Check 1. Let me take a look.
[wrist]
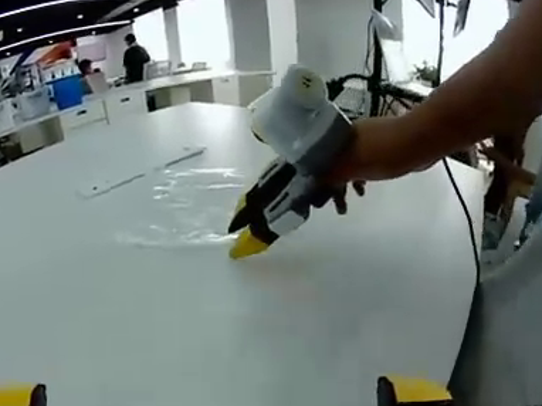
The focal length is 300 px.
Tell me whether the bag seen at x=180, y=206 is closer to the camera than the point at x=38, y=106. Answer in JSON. {"estimate": true}
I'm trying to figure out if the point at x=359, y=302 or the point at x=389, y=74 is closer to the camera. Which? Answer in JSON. {"estimate": "point at x=359, y=302"}
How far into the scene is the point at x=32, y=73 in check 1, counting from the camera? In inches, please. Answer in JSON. {"estimate_in": 153.7}
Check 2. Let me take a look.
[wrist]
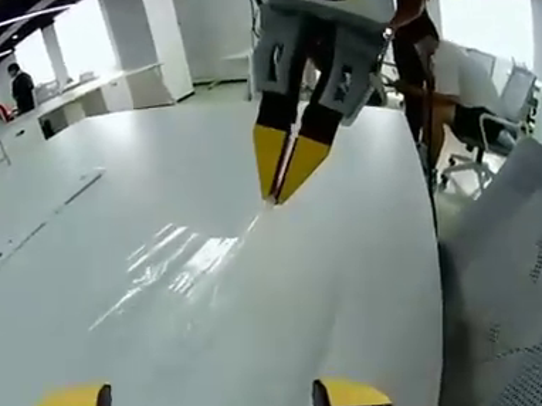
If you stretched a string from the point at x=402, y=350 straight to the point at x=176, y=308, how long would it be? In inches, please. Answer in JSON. {"estimate_in": 8.3}
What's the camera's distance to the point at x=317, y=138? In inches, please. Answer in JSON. {"estimate_in": 7.8}
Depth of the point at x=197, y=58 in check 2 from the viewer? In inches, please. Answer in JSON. {"estimate_in": 182.9}
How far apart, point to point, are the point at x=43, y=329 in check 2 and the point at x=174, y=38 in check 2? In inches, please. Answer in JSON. {"estimate_in": 190.4}
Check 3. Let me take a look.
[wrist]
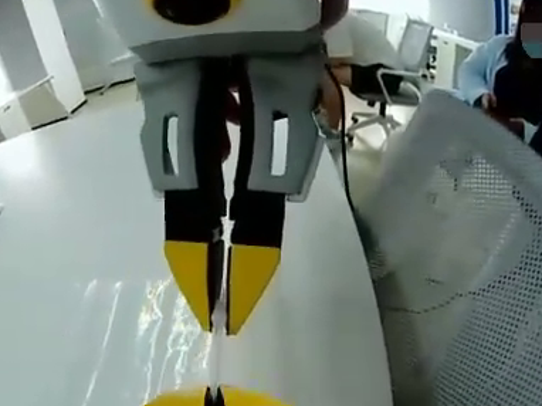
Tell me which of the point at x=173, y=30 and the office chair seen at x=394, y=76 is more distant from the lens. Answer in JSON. {"estimate": "office chair seen at x=394, y=76"}
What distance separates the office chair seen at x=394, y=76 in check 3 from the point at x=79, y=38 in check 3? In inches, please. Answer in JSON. {"estimate_in": 177.6}
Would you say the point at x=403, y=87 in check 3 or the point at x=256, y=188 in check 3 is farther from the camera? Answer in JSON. {"estimate": "point at x=403, y=87 in check 3"}
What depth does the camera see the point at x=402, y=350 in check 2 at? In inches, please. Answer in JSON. {"estimate_in": 8.4}
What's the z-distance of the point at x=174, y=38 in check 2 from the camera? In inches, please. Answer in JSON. {"estimate_in": 159.6}
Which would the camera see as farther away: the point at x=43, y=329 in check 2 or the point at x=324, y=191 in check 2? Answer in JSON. {"estimate": "point at x=324, y=191 in check 2"}
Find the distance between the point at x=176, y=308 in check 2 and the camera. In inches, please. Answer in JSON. {"estimate_in": 10.4}
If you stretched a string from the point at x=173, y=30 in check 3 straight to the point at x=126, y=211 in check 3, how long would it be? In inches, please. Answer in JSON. {"estimate_in": 12.3}
